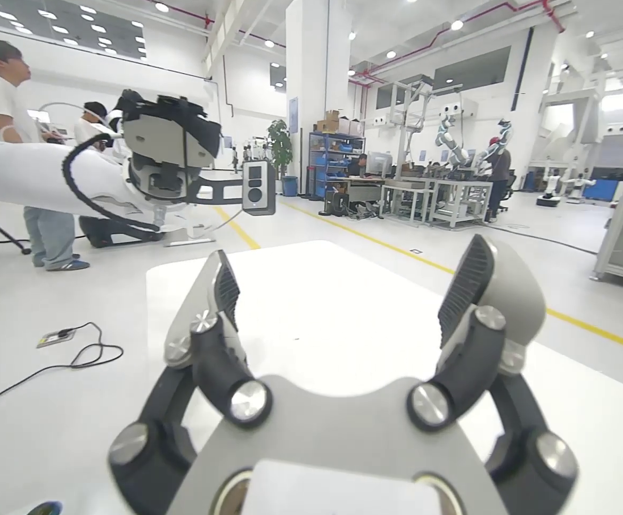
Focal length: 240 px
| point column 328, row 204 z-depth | 4.40 metres |
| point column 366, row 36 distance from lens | 5.01 metres |
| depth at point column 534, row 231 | 3.46 metres |
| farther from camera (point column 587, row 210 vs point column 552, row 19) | Point column 587, row 210 |
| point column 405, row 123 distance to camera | 4.00 metres |
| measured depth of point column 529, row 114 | 4.20 metres |
